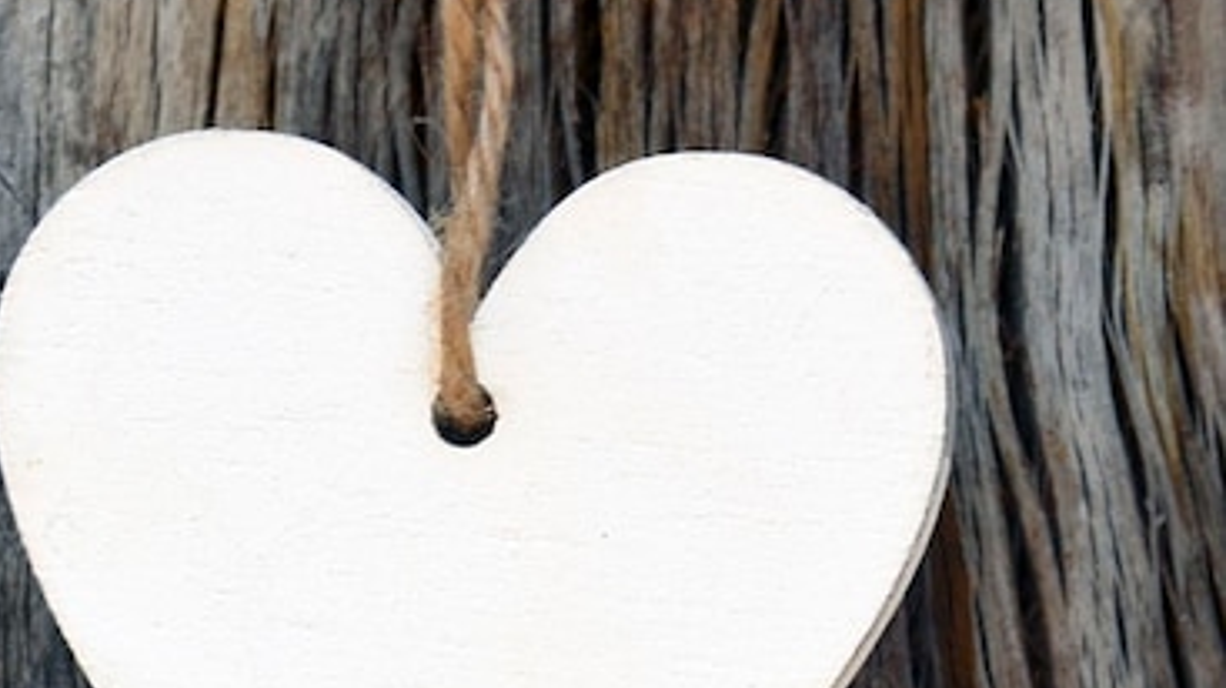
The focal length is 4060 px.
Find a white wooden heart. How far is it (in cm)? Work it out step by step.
Location: (442, 579)
Endpoints: (21, 532), (923, 539)
Apparent span = √((923 - 21)² + (539 - 532)²) = 902 px
Real span ≈ 7.6 cm
Depth = focal length · real span / apparent span = 4060 · 7.6 / 902 = 34.2 cm
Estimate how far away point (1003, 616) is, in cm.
36.9
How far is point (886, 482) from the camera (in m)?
0.336
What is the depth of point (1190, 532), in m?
0.367
